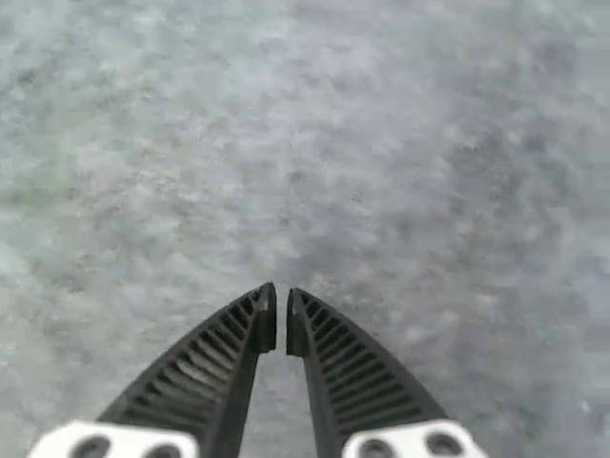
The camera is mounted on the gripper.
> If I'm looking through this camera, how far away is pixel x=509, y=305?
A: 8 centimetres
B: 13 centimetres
B
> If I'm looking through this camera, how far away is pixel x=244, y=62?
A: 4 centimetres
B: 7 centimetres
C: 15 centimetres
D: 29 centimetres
C
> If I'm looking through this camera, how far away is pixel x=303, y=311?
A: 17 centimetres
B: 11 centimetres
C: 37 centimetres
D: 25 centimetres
B
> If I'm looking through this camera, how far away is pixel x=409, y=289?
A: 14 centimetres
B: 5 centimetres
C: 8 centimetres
A
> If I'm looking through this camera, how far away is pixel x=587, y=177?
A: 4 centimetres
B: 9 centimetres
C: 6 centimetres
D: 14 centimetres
D
